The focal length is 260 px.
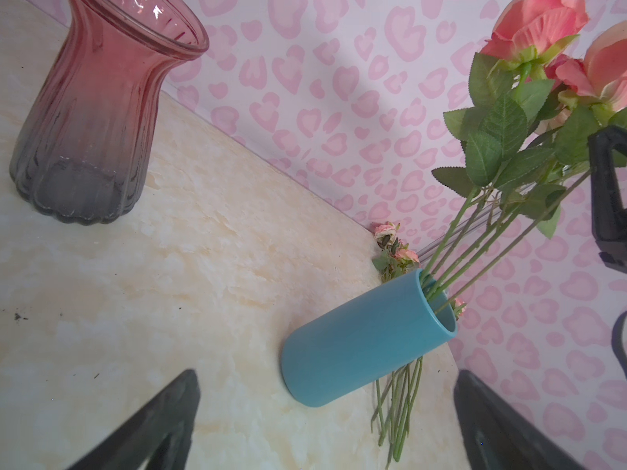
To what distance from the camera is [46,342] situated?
0.738 ft

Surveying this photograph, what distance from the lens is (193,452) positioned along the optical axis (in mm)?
249

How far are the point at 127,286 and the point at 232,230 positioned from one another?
17.1 centimetres

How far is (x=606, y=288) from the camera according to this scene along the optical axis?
0.601 metres

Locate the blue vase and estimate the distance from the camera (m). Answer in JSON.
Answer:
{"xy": [368, 341], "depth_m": 0.277}

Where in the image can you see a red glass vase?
(91, 114)

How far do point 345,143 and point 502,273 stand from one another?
1.996ft

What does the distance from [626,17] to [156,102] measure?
0.896 m

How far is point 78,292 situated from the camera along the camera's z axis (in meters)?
0.257

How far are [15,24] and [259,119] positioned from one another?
359mm

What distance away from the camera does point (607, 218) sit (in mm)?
187

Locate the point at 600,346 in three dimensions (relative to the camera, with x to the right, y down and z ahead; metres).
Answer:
(0.665, 0.241, 0.581)

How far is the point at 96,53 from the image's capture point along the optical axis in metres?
0.192

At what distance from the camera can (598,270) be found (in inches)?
24.56

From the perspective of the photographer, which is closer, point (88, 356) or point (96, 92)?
point (96, 92)

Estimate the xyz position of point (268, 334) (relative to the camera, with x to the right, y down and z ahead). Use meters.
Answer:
(-0.062, 0.130, 0.373)

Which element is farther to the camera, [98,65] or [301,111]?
[301,111]

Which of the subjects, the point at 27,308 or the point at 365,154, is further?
the point at 365,154

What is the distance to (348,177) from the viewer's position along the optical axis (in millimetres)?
724
